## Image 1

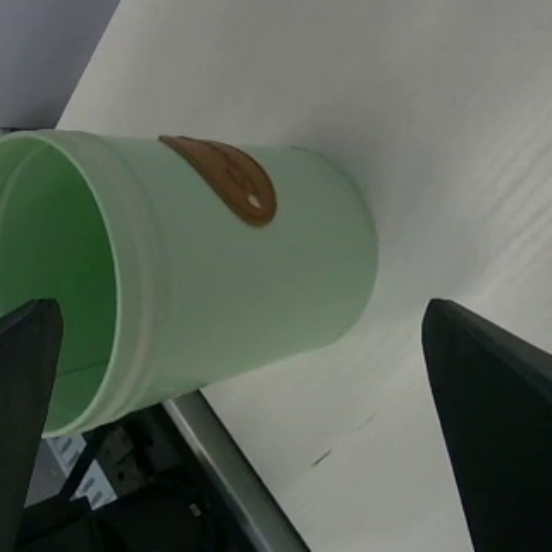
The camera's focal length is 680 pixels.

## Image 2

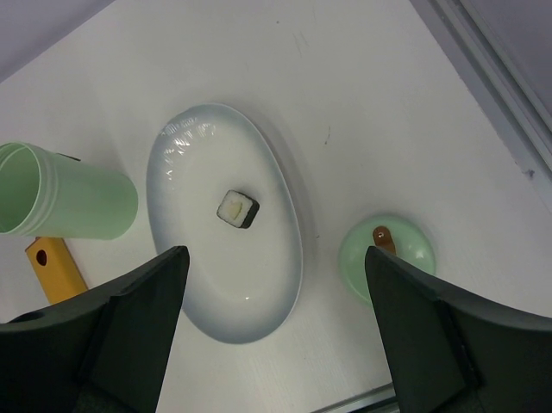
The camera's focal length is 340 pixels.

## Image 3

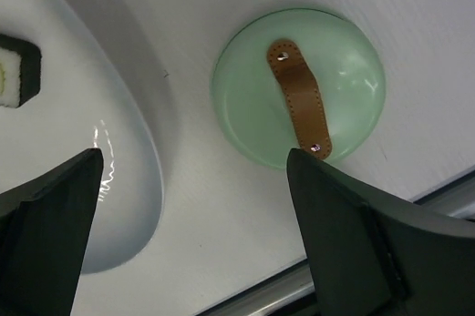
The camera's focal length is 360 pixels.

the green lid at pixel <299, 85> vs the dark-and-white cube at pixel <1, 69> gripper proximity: The green lid
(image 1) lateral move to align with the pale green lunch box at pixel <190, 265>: Left by 0.7 inches
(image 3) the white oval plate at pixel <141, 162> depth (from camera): 9.7 inches
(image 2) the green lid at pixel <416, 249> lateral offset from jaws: Right by 6.0 inches
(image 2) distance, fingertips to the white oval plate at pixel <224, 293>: 12.2 inches
